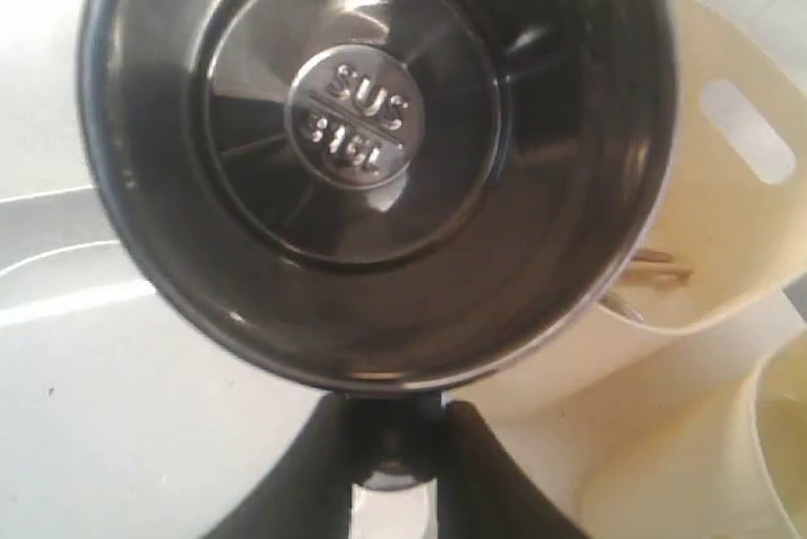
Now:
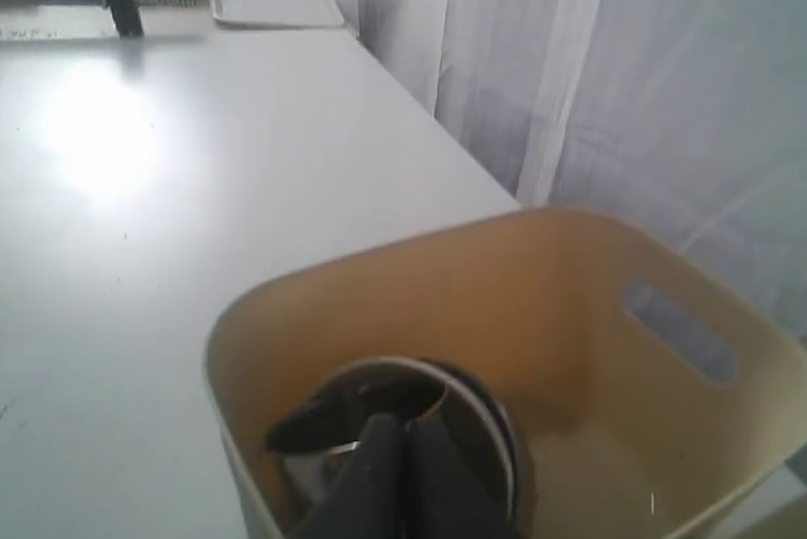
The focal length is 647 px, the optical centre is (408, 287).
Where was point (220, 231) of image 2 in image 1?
out of view
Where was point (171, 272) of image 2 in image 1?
out of view
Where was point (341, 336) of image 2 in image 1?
out of view
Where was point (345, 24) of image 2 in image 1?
out of view
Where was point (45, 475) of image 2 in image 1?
out of view
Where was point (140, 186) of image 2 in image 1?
out of view
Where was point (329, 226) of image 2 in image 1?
out of view
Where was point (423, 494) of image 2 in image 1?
on the gripper
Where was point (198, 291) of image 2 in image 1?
out of view
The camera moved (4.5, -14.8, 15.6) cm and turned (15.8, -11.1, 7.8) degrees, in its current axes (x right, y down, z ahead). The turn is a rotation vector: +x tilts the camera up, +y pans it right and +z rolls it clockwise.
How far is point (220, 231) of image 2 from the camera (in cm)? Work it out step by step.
Match in image 1: out of view, so can't triangulate
Depth: about 56.4 cm
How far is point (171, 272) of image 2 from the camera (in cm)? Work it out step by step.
Match in image 1: out of view, so can't triangulate
Depth: about 51.6 cm
